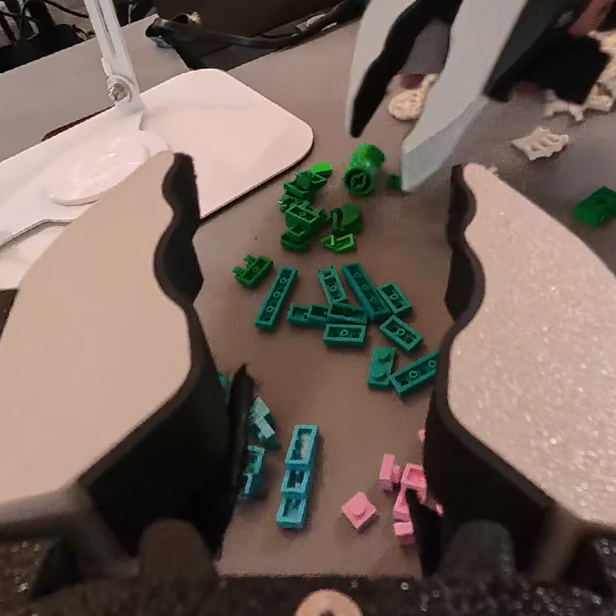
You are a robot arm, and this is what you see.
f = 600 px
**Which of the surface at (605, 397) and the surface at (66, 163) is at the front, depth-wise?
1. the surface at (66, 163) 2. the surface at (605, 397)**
2

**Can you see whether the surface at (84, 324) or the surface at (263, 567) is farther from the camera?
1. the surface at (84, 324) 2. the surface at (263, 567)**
2

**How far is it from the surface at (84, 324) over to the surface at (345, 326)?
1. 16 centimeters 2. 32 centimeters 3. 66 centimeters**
1

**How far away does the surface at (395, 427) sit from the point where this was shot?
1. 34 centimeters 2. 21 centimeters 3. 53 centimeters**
2

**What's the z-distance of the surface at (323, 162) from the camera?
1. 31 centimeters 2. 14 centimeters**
1

